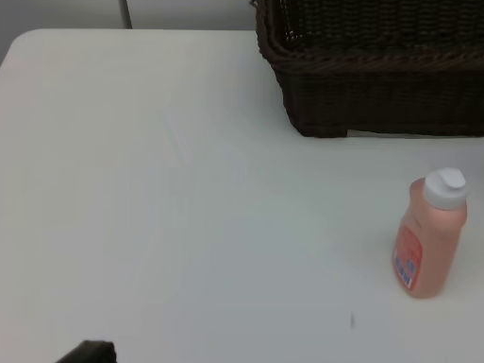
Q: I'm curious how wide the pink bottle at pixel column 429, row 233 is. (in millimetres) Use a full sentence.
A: The true width of the pink bottle at pixel column 429, row 233 is 46 mm.
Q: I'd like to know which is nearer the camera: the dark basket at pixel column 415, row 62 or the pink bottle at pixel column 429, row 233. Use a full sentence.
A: From the camera's viewpoint, the closer of the dark basket at pixel column 415, row 62 and the pink bottle at pixel column 429, row 233 is the pink bottle.
